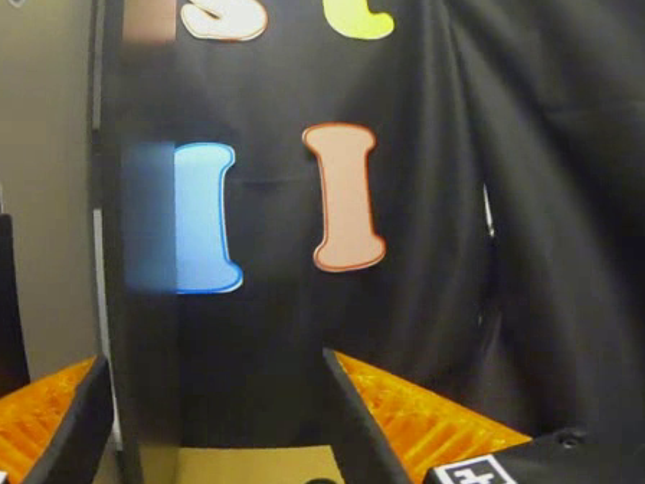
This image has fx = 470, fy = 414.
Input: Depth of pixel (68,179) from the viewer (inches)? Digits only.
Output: 9.2
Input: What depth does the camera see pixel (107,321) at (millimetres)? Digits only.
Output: 293
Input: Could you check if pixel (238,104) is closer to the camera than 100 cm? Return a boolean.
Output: True
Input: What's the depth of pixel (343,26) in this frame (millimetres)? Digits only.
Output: 915
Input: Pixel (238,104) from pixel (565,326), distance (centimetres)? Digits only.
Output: 74.1
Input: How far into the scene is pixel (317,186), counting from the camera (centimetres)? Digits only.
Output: 85.5
